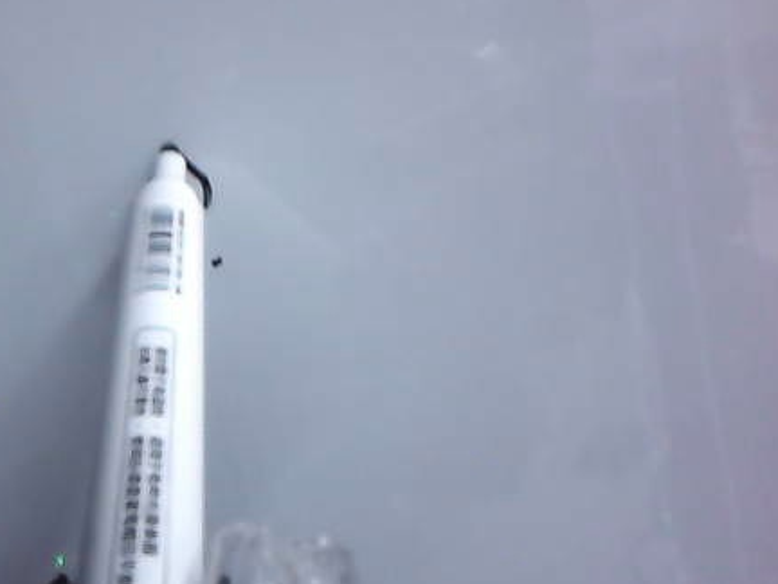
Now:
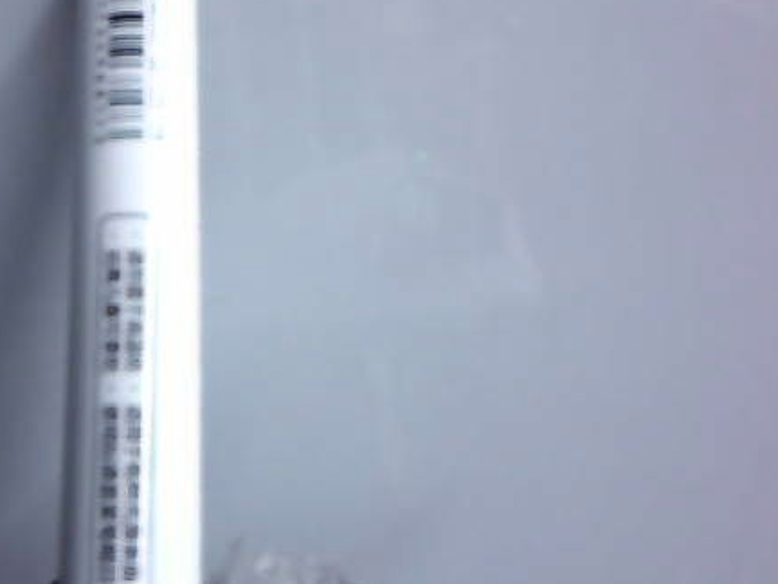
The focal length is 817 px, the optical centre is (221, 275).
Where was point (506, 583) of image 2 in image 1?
out of view
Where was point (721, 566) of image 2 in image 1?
out of view
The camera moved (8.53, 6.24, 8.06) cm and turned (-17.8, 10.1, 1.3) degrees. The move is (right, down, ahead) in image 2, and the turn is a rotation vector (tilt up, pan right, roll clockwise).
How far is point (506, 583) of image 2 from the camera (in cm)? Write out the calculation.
Match in image 1: out of view, so can't triangulate
Estimated depth: about 19.1 cm
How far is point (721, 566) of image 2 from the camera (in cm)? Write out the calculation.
Match in image 1: out of view, so can't triangulate
Estimated depth: about 18.9 cm
